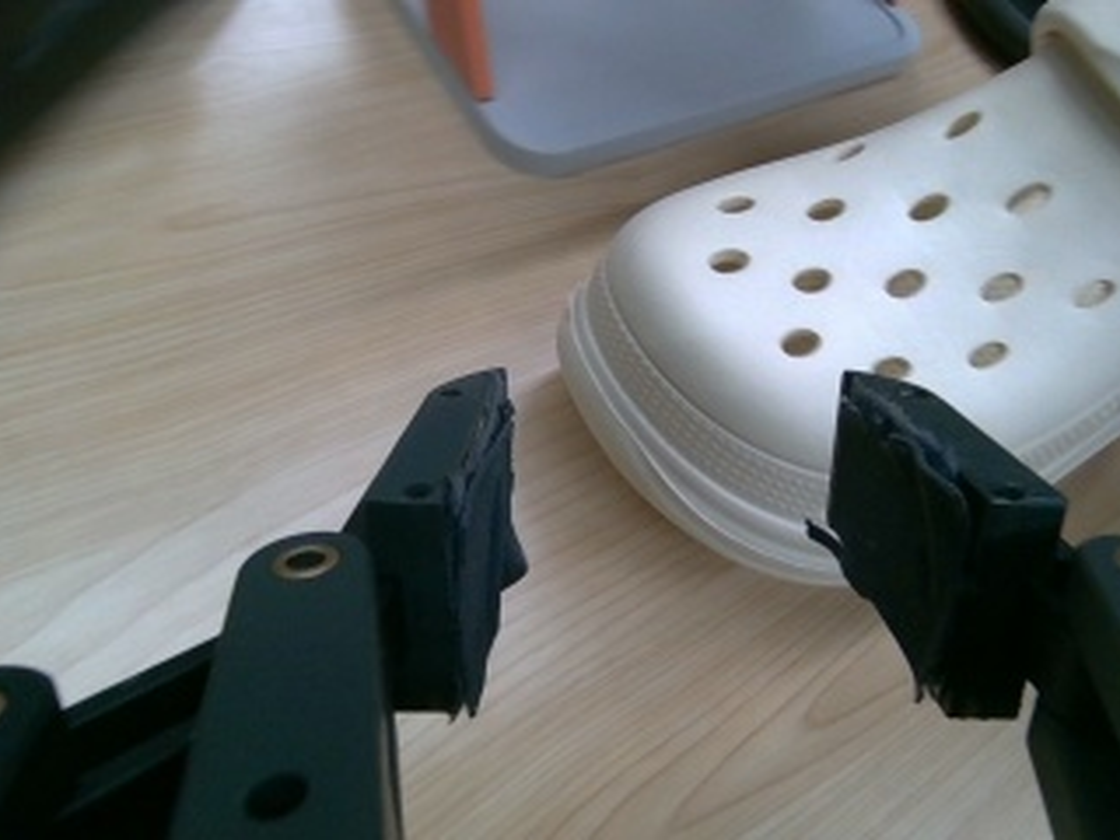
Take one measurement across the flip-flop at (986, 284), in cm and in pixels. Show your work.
True span ~ 9.9 cm
Opposite edges: (905, 125), (1076, 462)
Apparent span = sqrt((1076 - 905)**2 + (462 - 125)**2) = 378 px
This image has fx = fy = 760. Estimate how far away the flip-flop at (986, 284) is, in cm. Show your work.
Distance from the camera = focal length * true span / apparent span = 760 * 9.9 / 378 = 19.9 cm
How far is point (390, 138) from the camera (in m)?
0.272
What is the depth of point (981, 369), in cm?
18.0
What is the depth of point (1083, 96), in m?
0.195
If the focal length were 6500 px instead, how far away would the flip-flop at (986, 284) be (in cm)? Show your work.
Distance from the camera = focal length * true span / apparent span = 6500 * 9.9 / 378 = 170.2 cm
